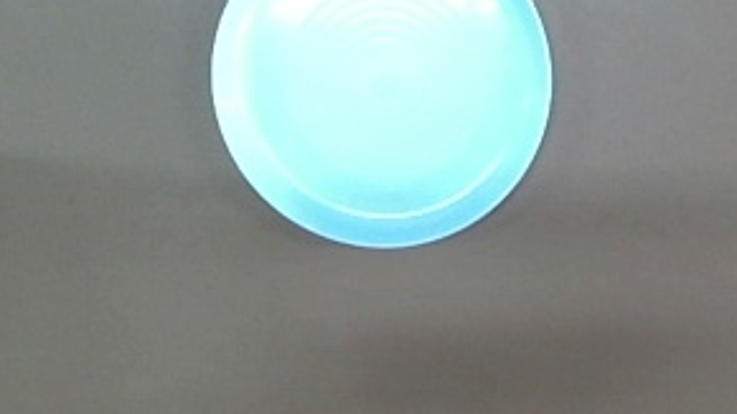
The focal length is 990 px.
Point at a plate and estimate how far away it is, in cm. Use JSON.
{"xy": [382, 77], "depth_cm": 55.4}
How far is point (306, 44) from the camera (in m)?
0.550
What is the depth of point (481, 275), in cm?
57.7
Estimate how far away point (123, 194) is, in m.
0.562
